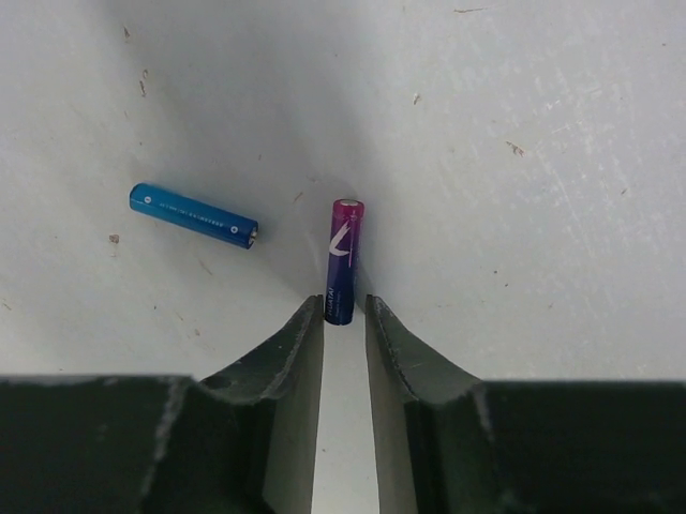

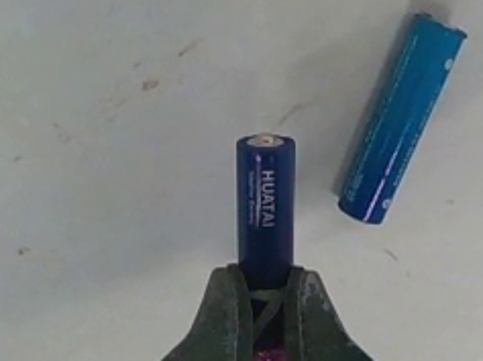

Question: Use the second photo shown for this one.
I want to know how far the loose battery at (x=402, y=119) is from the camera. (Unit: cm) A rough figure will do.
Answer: Roughly 16 centimeters.

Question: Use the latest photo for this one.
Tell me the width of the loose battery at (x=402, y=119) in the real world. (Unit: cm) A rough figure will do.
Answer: About 1 centimeter, judging by the image.

